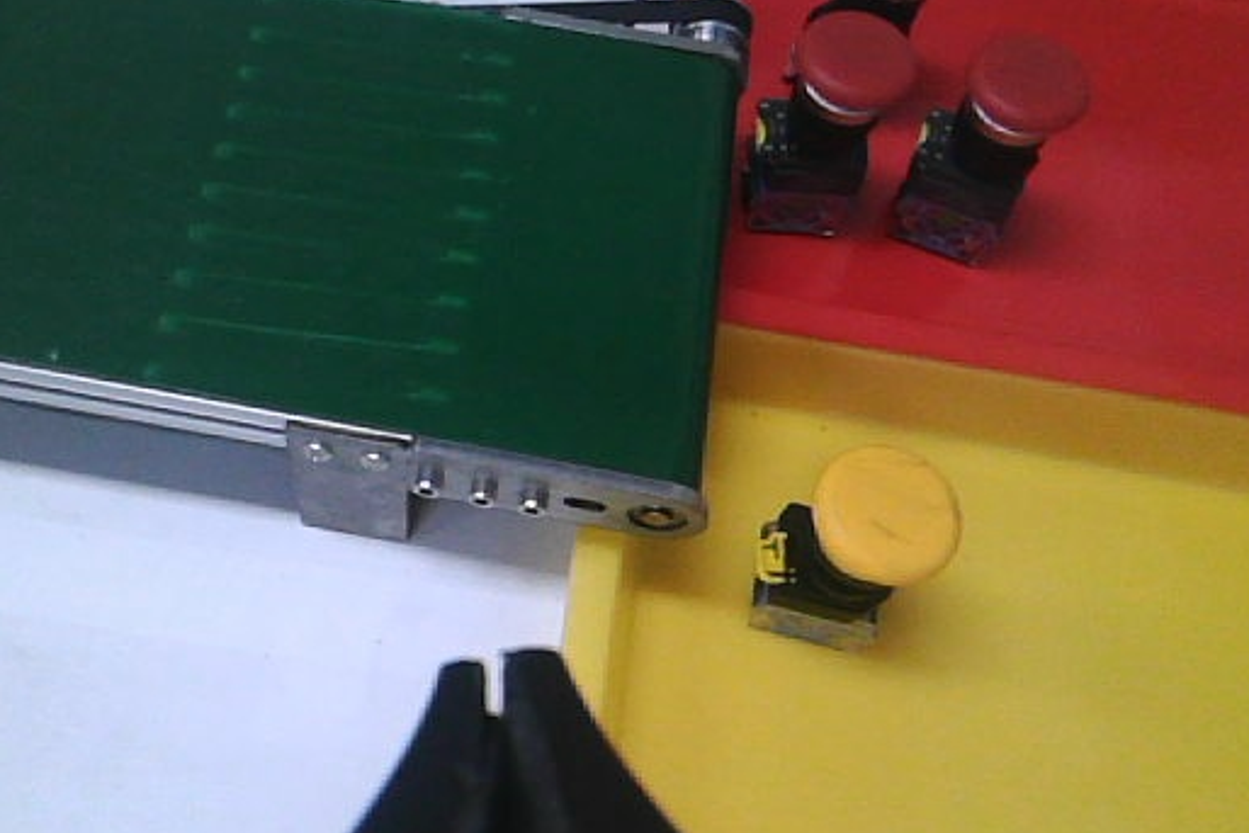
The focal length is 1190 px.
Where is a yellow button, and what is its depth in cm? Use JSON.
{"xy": [883, 511], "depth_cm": 30.8}
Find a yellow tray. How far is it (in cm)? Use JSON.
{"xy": [1002, 809], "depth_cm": 34.9}
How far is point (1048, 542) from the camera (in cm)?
39.0
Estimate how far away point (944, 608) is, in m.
0.377
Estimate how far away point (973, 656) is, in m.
0.370
